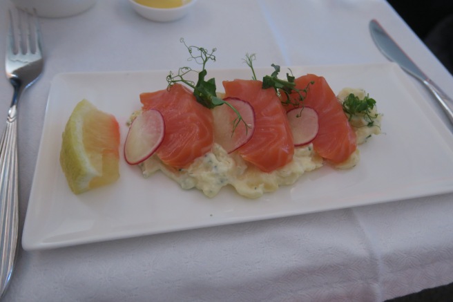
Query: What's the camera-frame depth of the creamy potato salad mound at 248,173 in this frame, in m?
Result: 0.233 metres
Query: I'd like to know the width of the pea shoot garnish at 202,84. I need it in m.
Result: 0.031 metres
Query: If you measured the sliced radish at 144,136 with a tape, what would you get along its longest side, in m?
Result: 0.033 metres
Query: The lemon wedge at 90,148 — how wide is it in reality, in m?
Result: 0.029 metres
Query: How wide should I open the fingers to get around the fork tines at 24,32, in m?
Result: 0.022 metres
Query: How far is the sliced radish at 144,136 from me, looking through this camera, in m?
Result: 0.230 metres
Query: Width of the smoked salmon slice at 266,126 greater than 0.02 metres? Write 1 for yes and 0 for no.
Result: 1
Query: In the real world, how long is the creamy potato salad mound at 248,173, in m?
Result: 0.131 metres
